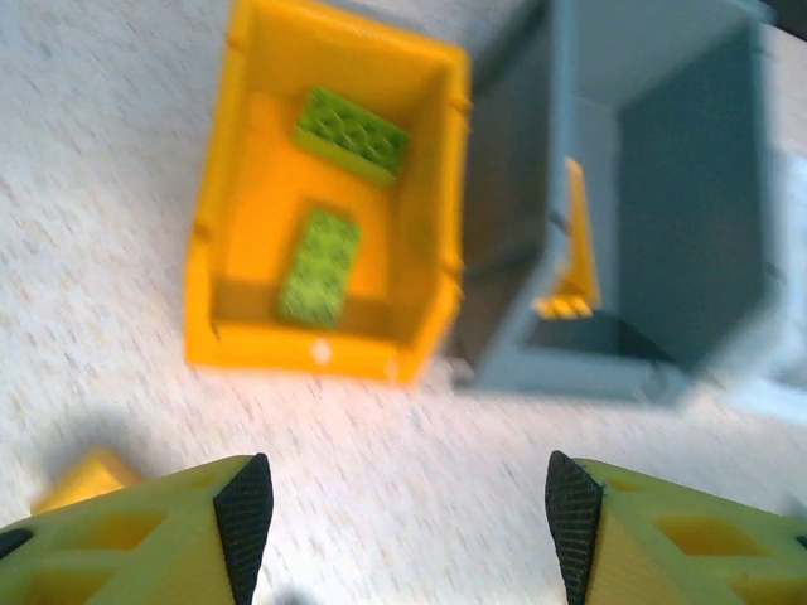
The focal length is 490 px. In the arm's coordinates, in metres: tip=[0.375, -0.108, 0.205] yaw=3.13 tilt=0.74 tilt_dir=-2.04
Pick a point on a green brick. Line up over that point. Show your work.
Green brick: at (337, 131)
Going straight down, the gripper lands at: (283, 420)
Error right in the image ≈ 0.020 m
Error up in the image ≈ 0.166 m
Image right, in the arm's axes = (cos(yaw), sin(yaw)) = (cos(3.13), sin(3.13)) = (-1.000, 0.012)
Image up, in the arm's axes = (-sin(yaw), cos(yaw)) = (-0.012, -1.000)
Move = error right × image right + error up × image up = 0.020 × (-1.000, 0.012) + 0.166 × (-0.012, -1.000) = (-0.022, -0.166) m
Goal = tip + move = (0.375, -0.108) + (-0.022, -0.166) = (0.353, -0.274) m
Distance to move = √((-0.022)² + (-0.166)²) = 0.167 m
Lined up to begin with (within 0.02 m)? 0.167 ≥ 0.02, so no
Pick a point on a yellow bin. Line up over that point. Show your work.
Yellow bin: at (290, 47)
Going straight down, the gripper lands at: (283, 420)
Error right in the image ≈ -0.012 m
Error up in the image ≈ 0.191 m
Image right, in the arm's axes = (cos(yaw), sin(yaw)) = (cos(3.13), sin(3.13)) = (-1.000, 0.012)
Image up, in the arm's axes = (-sin(yaw), cos(yaw)) = (-0.012, -1.000)
Move = error right × image right + error up × image up = -0.012 × (-1.000, 0.012) + 0.191 × (-0.012, -1.000) = (0.010, -0.191) m
Goal = tip + move = (0.375, -0.108) + (0.010, -0.191) = (0.385, -0.299) m
Distance to move = √(0.010² + (-0.191)²) = 0.191 m
Lined up to begin with (within 0.02 m)? 0.191 ≥ 0.02, so no
